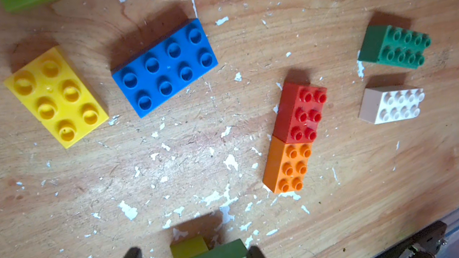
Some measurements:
Of right or left, which half of the picture contains the small red brick at (299, 111)? -> right
Someone sees this photo directly on a screen. Which half, right or left, should they look at to find the small red brick at (299, 111)? -> right
In a pixel editor, which arrow, left or right, would you hold to drag a marker placed on the yellow six-stud brick at (56, 96) over to the blue eight-stud brick at (166, 67)? -> right
If a lamp at the camera lit two equally pale objects, which would get more light, the yellow six-stud brick at (56, 96) or the orange brick at (285, 168)? -> the yellow six-stud brick
Viewed from the camera, which direction does the blue eight-stud brick at (166, 67) move if it trades places with the orange brick at (285, 168): left or right? -> right
If this image were rotated 180 degrees, on which side of the yellow six-stud brick at (56, 96) would the orange brick at (285, 168) be, left or right? -> left
